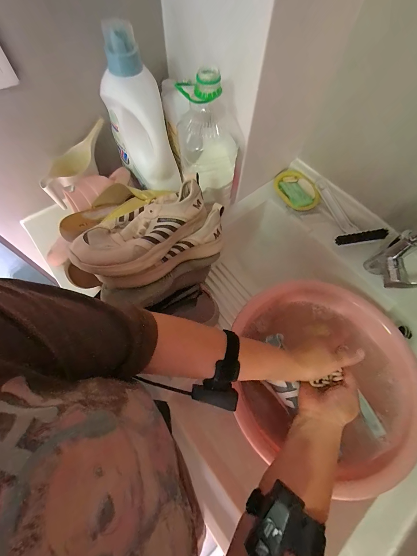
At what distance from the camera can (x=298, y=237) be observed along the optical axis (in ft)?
2.126

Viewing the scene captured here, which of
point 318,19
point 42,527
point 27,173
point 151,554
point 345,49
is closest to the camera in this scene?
point 42,527

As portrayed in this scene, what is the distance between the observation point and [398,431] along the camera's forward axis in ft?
1.445

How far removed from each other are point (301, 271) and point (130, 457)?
57.3cm

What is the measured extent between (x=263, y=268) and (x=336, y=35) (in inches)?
19.14

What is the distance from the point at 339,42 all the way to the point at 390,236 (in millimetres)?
414

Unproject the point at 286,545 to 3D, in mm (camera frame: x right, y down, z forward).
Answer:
(82, 281, 254)

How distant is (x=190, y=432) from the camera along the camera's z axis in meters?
0.460

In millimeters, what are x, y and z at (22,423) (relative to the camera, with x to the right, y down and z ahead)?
(-117, 92, 153)

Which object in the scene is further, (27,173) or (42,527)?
(27,173)

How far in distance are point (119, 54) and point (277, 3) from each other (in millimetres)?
256

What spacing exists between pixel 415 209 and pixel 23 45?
81.4 cm

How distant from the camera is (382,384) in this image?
0.494 m

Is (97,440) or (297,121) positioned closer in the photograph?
(97,440)

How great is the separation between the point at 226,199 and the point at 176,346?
1.309ft

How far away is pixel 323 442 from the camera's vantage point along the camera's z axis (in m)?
0.324

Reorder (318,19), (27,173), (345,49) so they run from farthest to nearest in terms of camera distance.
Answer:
(27,173)
(345,49)
(318,19)

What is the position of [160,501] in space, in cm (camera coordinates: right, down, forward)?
(-4.1, 19.1, 20.8)

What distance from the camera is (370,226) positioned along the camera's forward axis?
1.931 ft

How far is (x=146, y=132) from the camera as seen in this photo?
480 millimetres

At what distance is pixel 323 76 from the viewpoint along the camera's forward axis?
51.6 cm

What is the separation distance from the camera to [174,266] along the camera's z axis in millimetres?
463

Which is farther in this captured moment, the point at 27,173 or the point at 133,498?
the point at 27,173
